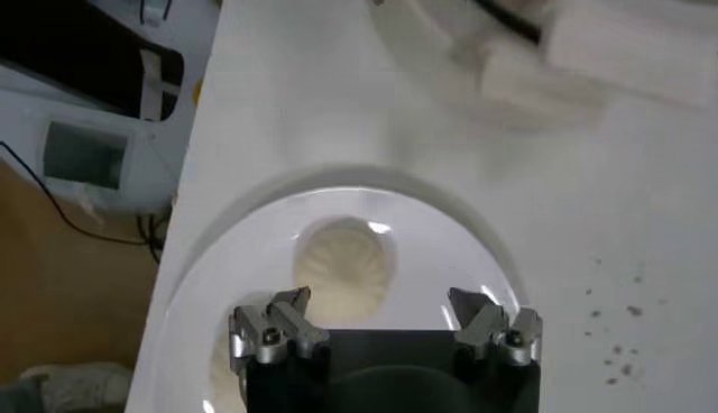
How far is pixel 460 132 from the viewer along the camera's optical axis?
348 mm

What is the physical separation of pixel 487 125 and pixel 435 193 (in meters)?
0.08

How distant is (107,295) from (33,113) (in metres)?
0.50

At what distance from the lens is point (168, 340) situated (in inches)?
11.78

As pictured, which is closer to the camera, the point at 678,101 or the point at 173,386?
the point at 678,101

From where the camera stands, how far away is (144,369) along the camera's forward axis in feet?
1.03

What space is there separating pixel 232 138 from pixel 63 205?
0.80m

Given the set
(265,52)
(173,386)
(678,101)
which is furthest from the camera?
(265,52)

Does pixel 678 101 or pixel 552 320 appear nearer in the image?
pixel 678 101

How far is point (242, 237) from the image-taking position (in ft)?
1.01

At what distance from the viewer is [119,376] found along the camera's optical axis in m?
0.97

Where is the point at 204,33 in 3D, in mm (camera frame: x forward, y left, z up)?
(852, 370, 408)

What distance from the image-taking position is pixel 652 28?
0.15 metres

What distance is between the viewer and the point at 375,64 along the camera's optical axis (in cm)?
34.8

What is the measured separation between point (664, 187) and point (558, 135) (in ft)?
0.39

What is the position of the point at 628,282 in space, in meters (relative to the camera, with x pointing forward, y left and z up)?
(0.350, -0.255, -0.071)

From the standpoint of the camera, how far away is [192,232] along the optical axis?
1.067 feet

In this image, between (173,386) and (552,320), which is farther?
(552,320)

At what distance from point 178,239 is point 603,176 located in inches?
15.87

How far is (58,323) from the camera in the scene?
0.99 m

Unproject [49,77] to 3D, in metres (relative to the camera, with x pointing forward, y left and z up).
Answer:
(0.648, 0.558, 0.231)

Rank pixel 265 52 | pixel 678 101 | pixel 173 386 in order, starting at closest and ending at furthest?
pixel 678 101 → pixel 173 386 → pixel 265 52

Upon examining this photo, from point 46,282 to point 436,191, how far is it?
1.17 m
